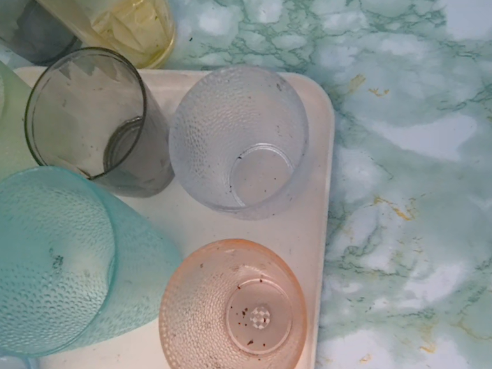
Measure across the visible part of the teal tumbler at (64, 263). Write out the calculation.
Real span ≈ 7.6 cm
Opposite edges: (14, 352), (106, 192)
Span in pixels = √((106 - 14)² + (352 - 192)²) = 185 px
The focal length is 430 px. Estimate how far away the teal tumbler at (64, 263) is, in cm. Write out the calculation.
Distance from the camera = focal length × real span / span in pixels = 430 × 7.6 / 185 = 17.7 cm
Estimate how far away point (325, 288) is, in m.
0.279
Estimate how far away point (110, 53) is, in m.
0.238
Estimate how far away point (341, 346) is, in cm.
27.2
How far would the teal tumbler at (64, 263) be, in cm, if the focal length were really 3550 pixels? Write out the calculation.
Distance from the camera = focal length × real span / span in pixels = 3550 × 7.6 / 185 = 145.8 cm
